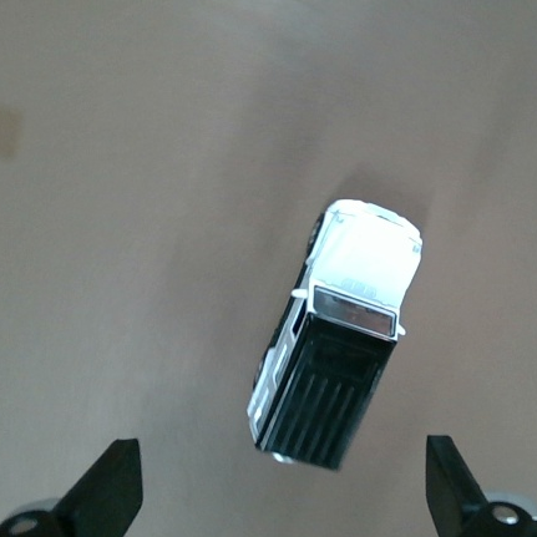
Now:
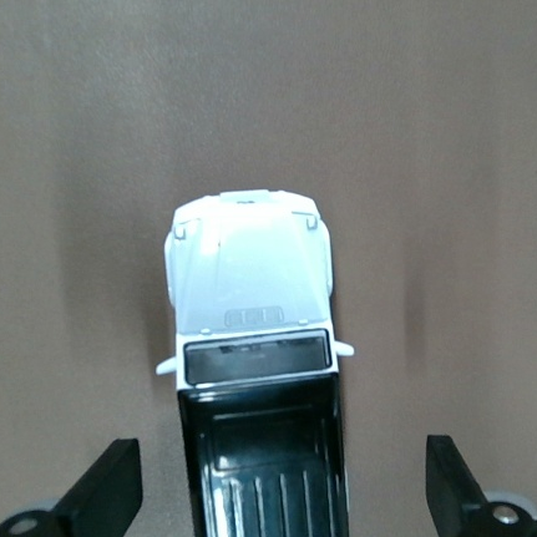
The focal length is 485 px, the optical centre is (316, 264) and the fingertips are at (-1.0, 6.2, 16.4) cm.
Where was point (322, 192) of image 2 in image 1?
[423, 233]
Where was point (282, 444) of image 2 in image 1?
[349, 366]
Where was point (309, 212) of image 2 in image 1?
[418, 241]
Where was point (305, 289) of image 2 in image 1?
[395, 285]
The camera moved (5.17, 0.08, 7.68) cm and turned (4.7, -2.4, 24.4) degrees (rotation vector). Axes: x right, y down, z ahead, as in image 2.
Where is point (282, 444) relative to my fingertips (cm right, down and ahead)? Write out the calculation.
Same point in image 1: (349, 366)
Lens distortion: small
Corrected for the turn = (349, 366) rotated by (-4.7, 2.4, -24.4) degrees = (418, 380)
Disparity in x = 418 − 282 = 136 px
Pixels from centre = 418 − 316 = 102 px
Depth = (focal length × move right − pixels from centre × move ahead) ÷ disparity = (485 × 5.17 − 102 × 7.68) ÷ 136 = (2507.45 − 783.36) ÷ 136 = 1724.09 ÷ 136 = 12.7 cm
Right of the camera = (x − centre x) × depth ÷ focal length = (282 − 316) × 12.7 ÷ 485 = -0.9 cm
Down from the camera = (y − centre y) × depth ÷ focal length = (444 − 264) × 12.7 ÷ 485 = 4.7 cm
From the fingertips = (right, down, depth) − fingertips = (-0.9, 4.7, 12.7) − (-1.0, 6.2, 16.4) = (0.1, -1.5, -3.7) cm
Would closing now pinch that exact spot? no
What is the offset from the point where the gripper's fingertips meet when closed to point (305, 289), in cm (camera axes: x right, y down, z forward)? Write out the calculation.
Same point in image 1: (395, 285)
Lens distortion: small
Corrected for the turn = (395, 285) rotated by (-4.7, 2.4, -24.4) degrees = (426, 285)
Disparity in x = 426 − 305 = 121 px
Pixels from centre = 426 − 316 = 110 px
Depth = (focal length × move right − pixels from centre × move ahead) ÷ disparity = (485 × 5.17 − 110 × 7.68) ÷ 121 = (2507.45 − 844.8) ÷ 121 = 1662.65 ÷ 121 = 13.7 cm
Right of the camera = (x − centre x) × depth ÷ focal length = (305 − 316) × 13.7 ÷ 485 = -0.3 cm
Down from the camera = (y − centre y) × depth ÷ focal length = (289 − 264) × 13.7 ÷ 485 = 0.7 cm
From the fingertips = (right, down, depth) − fingertips = (-0.3, 0.7, 13.7) − (-1.0, 6.2, 16.4) = (0.7, -5.5, -2.7) cm
Would closing now pinch that exact spot? no
